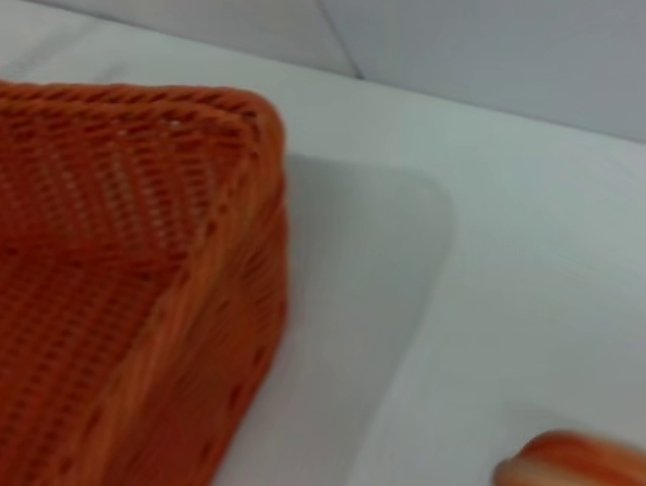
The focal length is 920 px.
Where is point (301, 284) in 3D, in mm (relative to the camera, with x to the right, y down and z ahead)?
(-10, 18, 402)

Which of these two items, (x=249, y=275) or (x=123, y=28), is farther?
(x=123, y=28)

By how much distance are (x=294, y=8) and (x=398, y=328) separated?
171 millimetres

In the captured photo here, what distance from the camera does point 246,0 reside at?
0.465 m

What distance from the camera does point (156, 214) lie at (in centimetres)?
40.6

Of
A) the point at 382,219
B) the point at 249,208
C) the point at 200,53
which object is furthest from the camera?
the point at 200,53

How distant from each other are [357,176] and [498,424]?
0.146 metres

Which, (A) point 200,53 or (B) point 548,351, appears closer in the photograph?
(B) point 548,351

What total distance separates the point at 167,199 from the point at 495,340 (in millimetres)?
150

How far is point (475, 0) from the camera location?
0.353 m

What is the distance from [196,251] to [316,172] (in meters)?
0.152

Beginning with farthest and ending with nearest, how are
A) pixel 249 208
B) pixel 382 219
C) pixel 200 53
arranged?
pixel 200 53 > pixel 382 219 > pixel 249 208

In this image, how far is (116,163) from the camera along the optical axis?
1.289 ft

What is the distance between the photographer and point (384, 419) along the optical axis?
0.346m

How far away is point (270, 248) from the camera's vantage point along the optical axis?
337 millimetres

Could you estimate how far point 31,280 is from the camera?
0.455 metres

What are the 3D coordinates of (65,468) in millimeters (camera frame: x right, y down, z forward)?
(-72, 64, 266)

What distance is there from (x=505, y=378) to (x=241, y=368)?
0.099m

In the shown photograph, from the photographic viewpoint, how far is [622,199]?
1.174 feet

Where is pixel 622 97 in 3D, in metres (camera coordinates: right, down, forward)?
(0.116, -0.056, 0.351)

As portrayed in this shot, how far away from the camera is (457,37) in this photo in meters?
0.381

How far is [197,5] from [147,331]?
27.0 cm

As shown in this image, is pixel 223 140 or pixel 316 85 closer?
pixel 223 140
